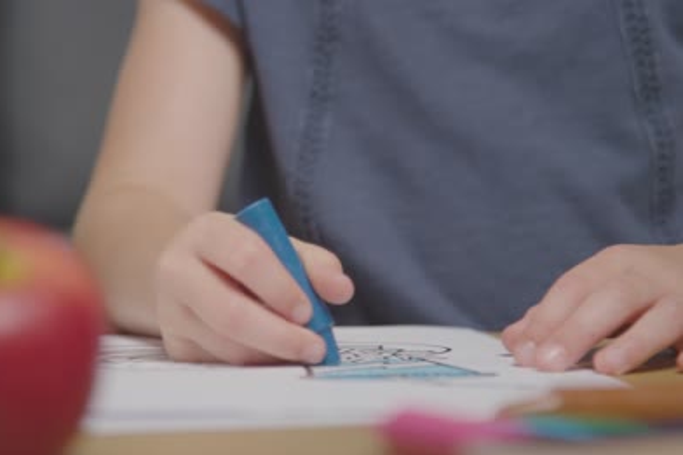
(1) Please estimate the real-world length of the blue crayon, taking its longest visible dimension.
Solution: 8 cm
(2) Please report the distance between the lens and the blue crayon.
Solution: 76 cm
